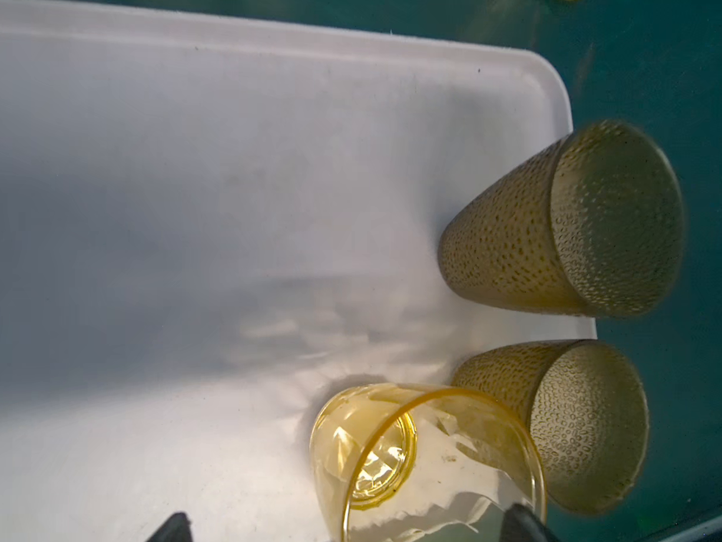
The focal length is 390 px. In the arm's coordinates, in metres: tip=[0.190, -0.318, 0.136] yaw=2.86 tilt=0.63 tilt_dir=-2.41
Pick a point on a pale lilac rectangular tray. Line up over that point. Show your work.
Pale lilac rectangular tray: at (32, 217)
Where the gripper would land: (262, 402)
Offset right in the image ≈ -0.104 m
Offset up in the image ≈ 0.086 m
Image right, in the arm's axes = (cos(yaw), sin(yaw)) = (cos(2.86), sin(2.86)) = (-0.961, 0.278)
Image up, in the arm's axes = (-sin(yaw), cos(yaw)) = (-0.278, -0.961)
Move = offset right * image right + offset up * image up = -0.104 * (-0.961, 0.278) + 0.086 * (-0.278, -0.961) = (0.076, -0.112) m
Target = tip + move = (0.190, -0.318) + (0.076, -0.112) = (0.266, -0.430) m
Length of the move = sqrt(0.076^2 + (-0.112)^2) = 0.135 m
Lined up to begin with (within 0.02 m)? 0.135 >= 0.02, so no
